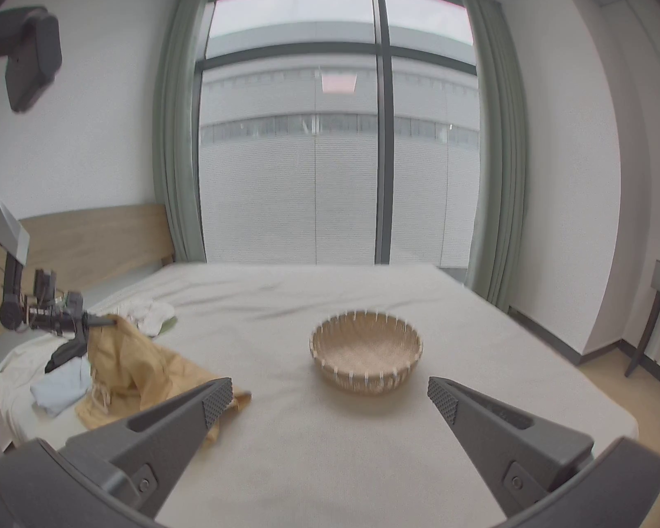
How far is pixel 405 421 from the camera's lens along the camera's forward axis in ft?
1.076

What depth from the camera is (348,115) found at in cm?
136.3

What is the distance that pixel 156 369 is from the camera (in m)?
0.319

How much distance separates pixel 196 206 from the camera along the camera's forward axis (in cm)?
139.4

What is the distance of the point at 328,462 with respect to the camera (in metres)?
0.260

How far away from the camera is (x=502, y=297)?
1368 millimetres

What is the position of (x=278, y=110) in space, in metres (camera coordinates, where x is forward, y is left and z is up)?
(1.345, 0.376, 1.122)

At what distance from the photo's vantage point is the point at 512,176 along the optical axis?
1177 millimetres

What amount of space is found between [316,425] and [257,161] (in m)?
1.605

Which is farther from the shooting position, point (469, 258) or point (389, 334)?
point (469, 258)

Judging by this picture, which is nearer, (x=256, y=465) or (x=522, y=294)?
(x=256, y=465)

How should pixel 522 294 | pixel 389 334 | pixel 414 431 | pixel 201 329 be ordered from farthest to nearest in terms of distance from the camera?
pixel 522 294 > pixel 201 329 > pixel 389 334 > pixel 414 431

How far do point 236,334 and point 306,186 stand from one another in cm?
117.1

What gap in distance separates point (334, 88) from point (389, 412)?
184.5 centimetres

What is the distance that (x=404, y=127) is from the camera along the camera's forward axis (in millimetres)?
1276

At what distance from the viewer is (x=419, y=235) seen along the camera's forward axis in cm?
145.4

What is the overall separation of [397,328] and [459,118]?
159.4 centimetres

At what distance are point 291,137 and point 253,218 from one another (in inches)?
25.69

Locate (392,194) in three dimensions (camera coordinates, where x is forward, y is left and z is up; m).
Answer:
(1.373, -0.422, 0.472)

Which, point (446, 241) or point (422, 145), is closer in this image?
point (422, 145)

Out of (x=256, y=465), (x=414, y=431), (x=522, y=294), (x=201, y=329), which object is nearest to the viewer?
(x=256, y=465)

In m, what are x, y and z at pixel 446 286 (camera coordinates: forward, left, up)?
(1.026, -0.608, -0.113)

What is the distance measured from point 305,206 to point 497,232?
4.646 feet
